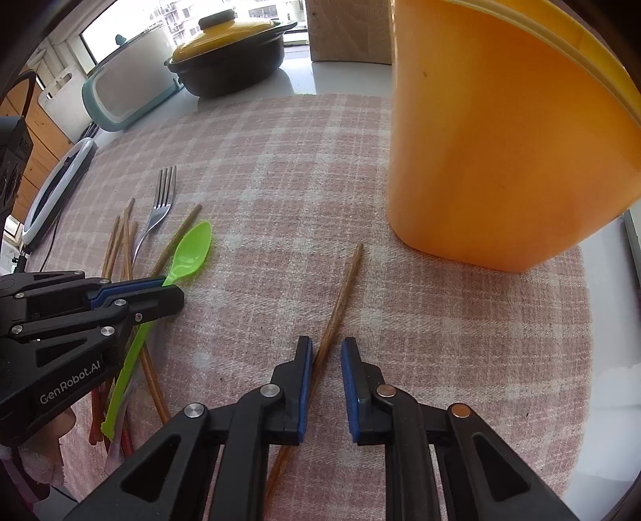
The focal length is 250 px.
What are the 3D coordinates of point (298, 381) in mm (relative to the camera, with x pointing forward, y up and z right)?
(85, -38, -9)

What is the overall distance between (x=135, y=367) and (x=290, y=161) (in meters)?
0.196

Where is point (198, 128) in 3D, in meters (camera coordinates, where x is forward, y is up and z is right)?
(0.213, 0.169, -0.140)

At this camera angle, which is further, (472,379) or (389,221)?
(389,221)

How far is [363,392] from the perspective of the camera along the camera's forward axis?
7.8 cm

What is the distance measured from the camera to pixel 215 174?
0.181m

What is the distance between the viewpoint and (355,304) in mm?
135

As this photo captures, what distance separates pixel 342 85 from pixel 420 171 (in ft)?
0.746

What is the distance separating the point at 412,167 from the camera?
9.0cm

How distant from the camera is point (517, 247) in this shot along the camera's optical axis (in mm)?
98

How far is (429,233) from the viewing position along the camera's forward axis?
0.118 m

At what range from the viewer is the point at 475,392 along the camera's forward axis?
0.111 metres

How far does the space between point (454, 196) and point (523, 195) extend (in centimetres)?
2.9

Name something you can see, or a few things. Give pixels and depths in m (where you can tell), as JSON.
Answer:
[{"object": "wooden block", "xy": [348, 31]}, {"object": "tall orange plastic container", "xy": [500, 140], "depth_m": 0.049}, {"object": "yellow lid", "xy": [224, 37]}, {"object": "single wooden chopstick", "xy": [344, 292], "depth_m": 0.138}, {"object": "teal-and-white appliance", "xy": [123, 88]}]

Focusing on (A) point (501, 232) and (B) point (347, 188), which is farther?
(B) point (347, 188)

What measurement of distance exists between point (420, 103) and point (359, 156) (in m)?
0.121

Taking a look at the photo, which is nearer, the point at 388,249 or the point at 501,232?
the point at 501,232

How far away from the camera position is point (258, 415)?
6.3 centimetres
